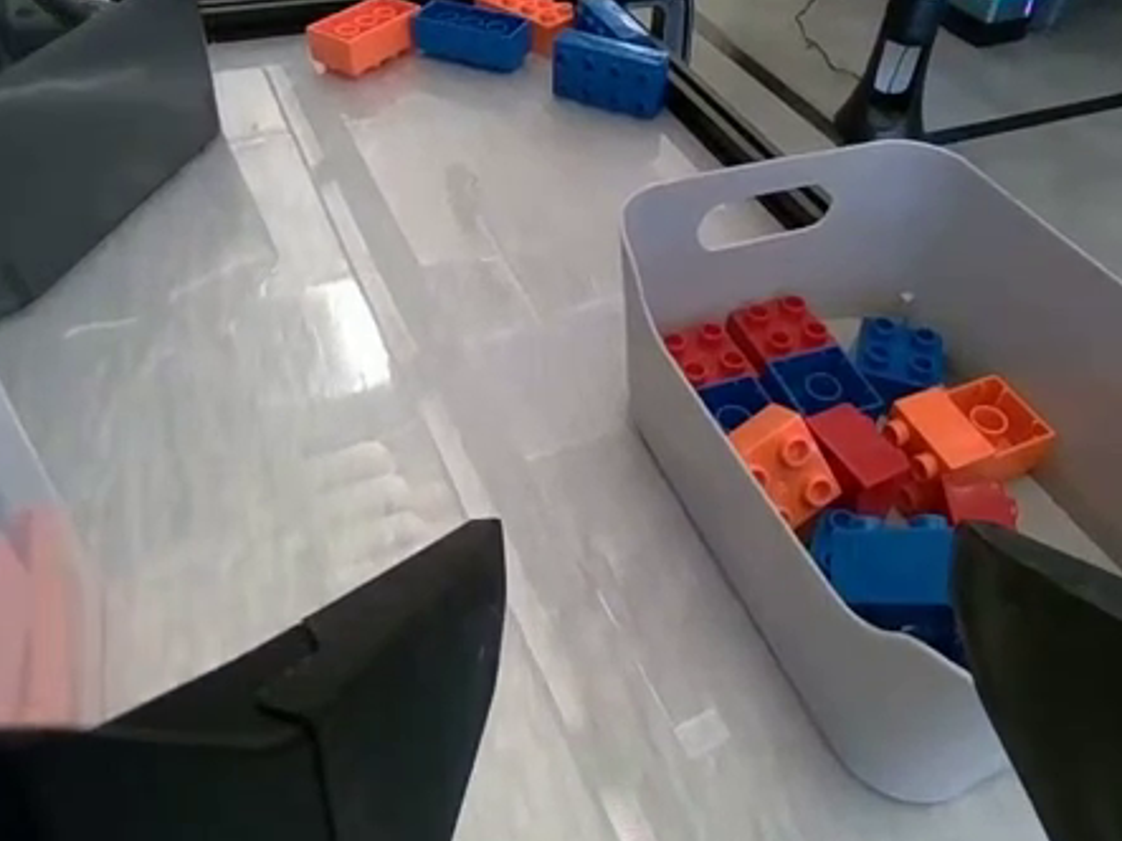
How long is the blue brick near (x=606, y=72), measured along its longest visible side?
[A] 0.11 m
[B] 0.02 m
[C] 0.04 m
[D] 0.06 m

[D]

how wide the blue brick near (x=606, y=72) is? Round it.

0.03 m

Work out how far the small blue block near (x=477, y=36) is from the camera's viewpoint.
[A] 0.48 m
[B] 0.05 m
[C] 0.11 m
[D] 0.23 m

[A]

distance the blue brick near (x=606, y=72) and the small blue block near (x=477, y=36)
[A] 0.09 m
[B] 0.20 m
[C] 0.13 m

[A]

